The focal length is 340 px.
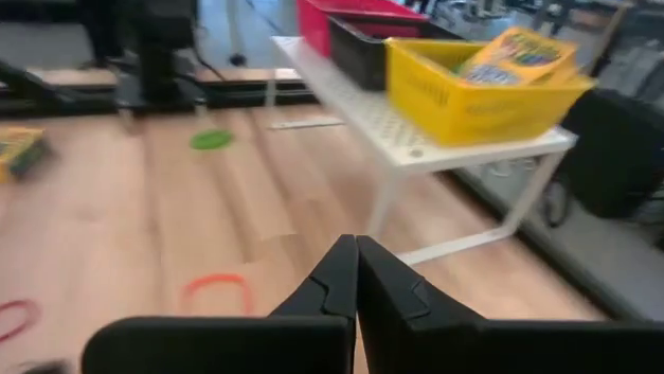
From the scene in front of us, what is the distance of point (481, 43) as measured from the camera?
0.353 meters

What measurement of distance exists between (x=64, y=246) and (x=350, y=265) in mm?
344

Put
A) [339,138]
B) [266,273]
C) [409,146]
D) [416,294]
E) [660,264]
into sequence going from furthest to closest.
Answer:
[660,264], [339,138], [266,273], [409,146], [416,294]

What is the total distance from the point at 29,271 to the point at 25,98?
319 millimetres

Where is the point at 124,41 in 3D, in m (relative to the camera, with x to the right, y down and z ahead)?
(-0.295, -0.206, 0.481)

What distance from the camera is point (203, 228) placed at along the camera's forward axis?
0.356 meters

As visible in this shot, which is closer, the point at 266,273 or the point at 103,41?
the point at 266,273

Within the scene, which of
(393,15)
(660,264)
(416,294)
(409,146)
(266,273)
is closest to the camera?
(416,294)

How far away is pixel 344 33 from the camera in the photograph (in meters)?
0.353

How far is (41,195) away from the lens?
358 millimetres

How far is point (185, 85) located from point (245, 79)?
0.399 feet

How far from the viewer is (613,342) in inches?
1.35

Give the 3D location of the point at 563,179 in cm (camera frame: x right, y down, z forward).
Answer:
(150.5, -4.8, 222.7)

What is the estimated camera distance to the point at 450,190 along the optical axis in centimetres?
48.7

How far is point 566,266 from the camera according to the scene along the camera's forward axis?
14.78 inches

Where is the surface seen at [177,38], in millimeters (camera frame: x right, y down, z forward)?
(-218, -208, 478)

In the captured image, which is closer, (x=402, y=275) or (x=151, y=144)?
(x=402, y=275)

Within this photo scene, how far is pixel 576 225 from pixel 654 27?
150.4 cm

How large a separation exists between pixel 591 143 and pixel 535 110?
2.267 meters

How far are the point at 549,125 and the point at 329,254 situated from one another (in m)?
0.308

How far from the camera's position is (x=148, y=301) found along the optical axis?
0.282 meters

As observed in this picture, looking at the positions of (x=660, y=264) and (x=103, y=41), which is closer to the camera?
(x=103, y=41)

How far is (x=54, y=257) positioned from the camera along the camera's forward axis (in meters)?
0.301
